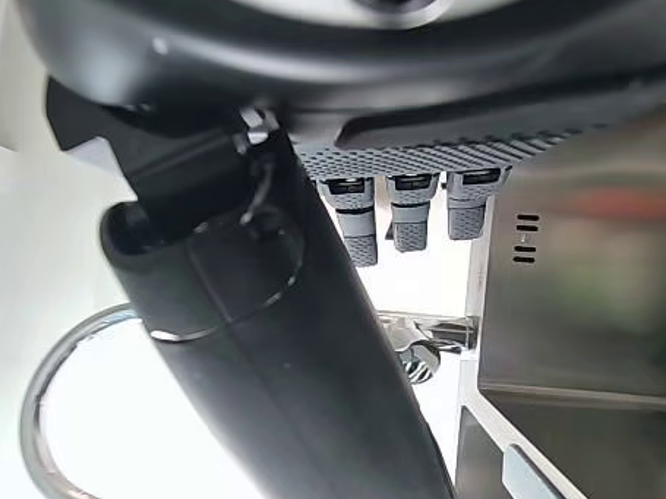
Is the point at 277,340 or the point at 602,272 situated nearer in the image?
the point at 277,340

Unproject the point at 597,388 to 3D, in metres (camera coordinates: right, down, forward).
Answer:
(0.242, 0.127, 0.388)

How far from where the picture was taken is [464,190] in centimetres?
14.1

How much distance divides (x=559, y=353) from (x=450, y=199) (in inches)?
12.41

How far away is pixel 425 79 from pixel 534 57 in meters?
0.012

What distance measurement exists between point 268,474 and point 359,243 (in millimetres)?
106

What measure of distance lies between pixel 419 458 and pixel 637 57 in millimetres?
66

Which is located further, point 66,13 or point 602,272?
point 602,272

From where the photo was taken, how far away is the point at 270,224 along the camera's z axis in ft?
0.189

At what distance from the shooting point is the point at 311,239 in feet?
0.199

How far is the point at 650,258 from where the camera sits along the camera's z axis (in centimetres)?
39.4

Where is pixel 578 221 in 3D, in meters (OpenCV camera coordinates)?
(0.231, -0.026, 0.411)

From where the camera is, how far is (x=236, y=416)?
0.066 m

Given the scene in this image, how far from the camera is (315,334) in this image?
6.2cm

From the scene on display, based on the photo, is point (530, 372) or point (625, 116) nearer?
point (625, 116)

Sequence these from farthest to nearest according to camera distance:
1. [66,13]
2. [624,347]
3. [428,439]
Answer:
[624,347] > [428,439] > [66,13]

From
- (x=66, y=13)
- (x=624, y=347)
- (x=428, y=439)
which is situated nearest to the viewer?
(x=66, y=13)

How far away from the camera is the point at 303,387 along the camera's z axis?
2.53 inches

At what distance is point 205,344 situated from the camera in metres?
0.061

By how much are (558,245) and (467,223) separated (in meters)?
0.287

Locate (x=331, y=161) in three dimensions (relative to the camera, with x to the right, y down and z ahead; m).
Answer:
(0.000, -0.015, 0.077)

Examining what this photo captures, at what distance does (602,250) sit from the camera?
1.324ft

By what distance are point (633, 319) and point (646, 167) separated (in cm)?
14.1
